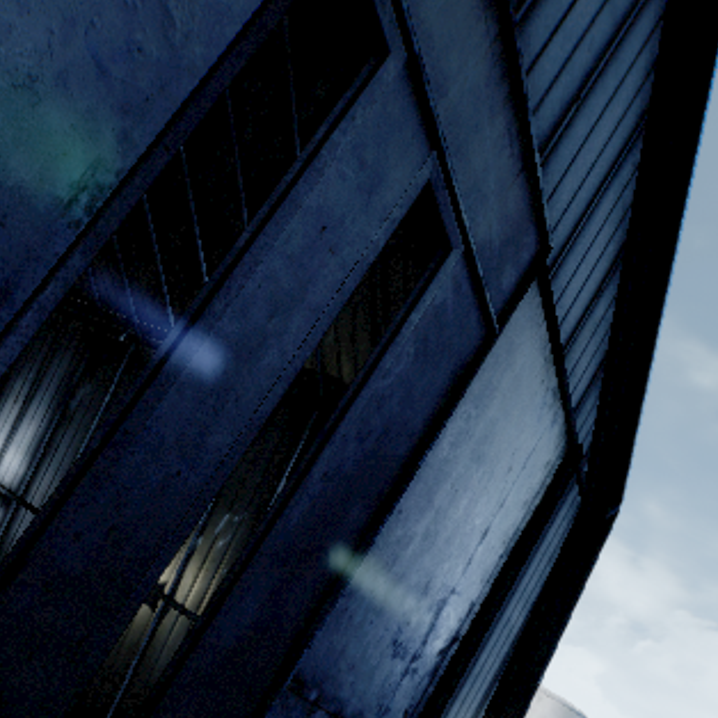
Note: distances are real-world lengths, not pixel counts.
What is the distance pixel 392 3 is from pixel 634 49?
4.22 metres

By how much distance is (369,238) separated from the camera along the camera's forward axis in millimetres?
4739

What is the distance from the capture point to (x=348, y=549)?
5.53m

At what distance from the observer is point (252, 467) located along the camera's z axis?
47.9 feet

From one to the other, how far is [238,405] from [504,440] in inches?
173

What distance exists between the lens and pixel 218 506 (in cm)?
1460

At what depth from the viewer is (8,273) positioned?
9.30 ft

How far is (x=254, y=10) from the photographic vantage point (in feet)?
11.8

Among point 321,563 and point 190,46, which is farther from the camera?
point 321,563

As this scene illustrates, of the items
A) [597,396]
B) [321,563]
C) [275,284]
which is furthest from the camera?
[597,396]

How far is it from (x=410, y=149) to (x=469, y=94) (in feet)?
2.34

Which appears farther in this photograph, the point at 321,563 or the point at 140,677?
the point at 140,677

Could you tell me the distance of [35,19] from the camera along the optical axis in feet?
9.02

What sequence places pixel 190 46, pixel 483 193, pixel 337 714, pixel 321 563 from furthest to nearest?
pixel 337 714 > pixel 483 193 > pixel 321 563 > pixel 190 46

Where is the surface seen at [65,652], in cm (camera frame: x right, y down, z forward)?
(-151, 151, 346)

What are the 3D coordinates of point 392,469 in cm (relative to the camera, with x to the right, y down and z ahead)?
(26, 90, 575)

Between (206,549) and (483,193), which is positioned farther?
(206,549)

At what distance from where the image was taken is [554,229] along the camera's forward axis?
7.41 meters

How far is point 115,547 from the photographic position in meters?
3.59

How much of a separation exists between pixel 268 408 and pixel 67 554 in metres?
1.47

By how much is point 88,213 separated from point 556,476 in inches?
302

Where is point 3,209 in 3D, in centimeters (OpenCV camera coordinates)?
(-135, -56, 277)

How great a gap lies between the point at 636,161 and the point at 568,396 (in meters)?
2.60
